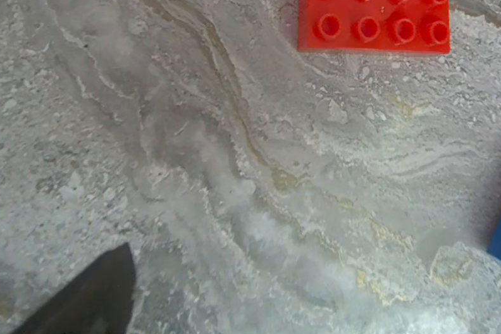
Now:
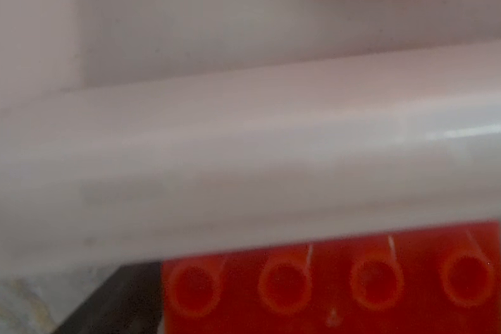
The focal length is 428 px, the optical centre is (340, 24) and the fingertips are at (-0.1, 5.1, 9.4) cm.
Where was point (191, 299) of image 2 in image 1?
out of view
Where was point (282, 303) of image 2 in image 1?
out of view
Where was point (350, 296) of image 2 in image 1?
out of view
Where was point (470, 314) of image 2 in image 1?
[439, 7]
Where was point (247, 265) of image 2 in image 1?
out of view
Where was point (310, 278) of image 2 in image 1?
out of view
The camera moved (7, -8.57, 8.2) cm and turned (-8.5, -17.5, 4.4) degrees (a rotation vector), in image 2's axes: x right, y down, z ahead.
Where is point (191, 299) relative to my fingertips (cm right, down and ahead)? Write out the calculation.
Same point in image 1: out of view, so can't triangulate
Estimated depth ≈ 7.7 cm
Right of the camera ≈ -2.7 cm
Down from the camera ≈ 4.6 cm
Offset = (right, down, depth) − fingertips = (-2.7, 4.6, 7.7) − (-0.1, 5.1, 9.4) = (-2.6, -0.5, -1.7) cm
Would the fingertips close on that exact spot? maybe
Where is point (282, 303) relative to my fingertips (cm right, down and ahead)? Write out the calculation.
Same point in image 1: out of view, so can't triangulate
Estimated depth ≈ 7.6 cm
Right of the camera ≈ -1.0 cm
Down from the camera ≈ 4.7 cm
Offset = (right, down, depth) − fingertips = (-1.0, 4.7, 7.6) − (-0.1, 5.1, 9.4) = (-0.9, -0.4, -1.8) cm
Would the fingertips close on that exact spot? maybe
